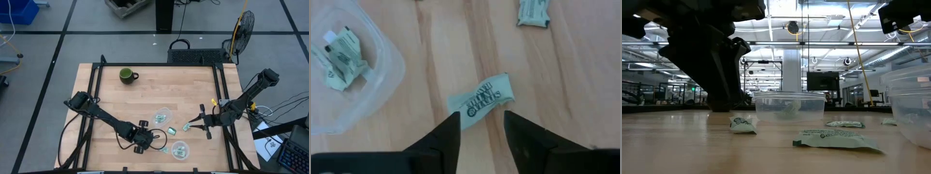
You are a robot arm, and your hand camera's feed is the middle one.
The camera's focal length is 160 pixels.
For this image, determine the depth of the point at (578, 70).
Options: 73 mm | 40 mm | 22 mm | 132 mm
132 mm
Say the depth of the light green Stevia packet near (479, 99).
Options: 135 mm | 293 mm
135 mm
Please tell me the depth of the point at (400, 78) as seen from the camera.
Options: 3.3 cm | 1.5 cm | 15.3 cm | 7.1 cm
15.3 cm
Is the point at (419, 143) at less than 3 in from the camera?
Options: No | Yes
Yes
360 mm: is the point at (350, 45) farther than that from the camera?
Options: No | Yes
No
